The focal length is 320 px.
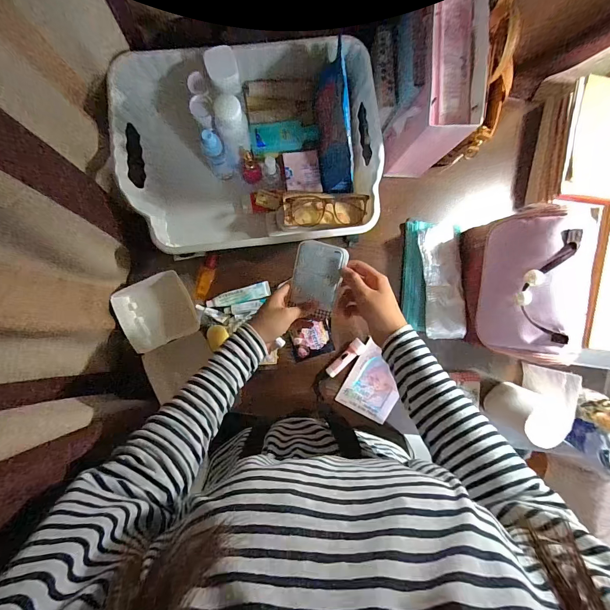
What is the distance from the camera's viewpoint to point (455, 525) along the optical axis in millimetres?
213

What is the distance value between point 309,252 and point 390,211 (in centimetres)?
25.3

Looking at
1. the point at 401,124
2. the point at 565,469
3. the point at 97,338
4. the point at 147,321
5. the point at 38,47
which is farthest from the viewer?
the point at 565,469

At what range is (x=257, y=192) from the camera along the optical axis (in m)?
0.569

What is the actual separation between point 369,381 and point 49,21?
0.688 m

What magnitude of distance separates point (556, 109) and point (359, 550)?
784 millimetres

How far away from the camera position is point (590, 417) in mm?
534

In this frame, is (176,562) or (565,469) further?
(565,469)

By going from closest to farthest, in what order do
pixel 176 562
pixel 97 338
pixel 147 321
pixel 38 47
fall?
pixel 176 562 < pixel 38 47 < pixel 97 338 < pixel 147 321

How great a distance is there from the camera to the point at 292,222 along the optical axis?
0.540 m

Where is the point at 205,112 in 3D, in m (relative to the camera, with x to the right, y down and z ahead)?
(-0.140, -0.271, 0.455)

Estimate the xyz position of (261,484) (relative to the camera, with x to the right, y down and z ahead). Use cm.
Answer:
(-3.2, 13.1, 23.5)

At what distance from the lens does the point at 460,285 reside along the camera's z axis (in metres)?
0.598

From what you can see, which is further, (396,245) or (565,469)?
(565,469)

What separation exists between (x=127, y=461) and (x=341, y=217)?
1.466 feet

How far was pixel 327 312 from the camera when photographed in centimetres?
46.4

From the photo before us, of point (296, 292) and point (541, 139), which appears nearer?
point (296, 292)

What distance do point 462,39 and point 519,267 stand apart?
13.10 inches

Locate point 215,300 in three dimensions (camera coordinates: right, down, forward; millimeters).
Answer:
(-169, -9, 611)

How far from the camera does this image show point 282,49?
0.476 meters

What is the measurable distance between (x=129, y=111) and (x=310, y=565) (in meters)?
0.603

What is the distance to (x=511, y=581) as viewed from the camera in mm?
187

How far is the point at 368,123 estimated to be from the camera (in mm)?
499
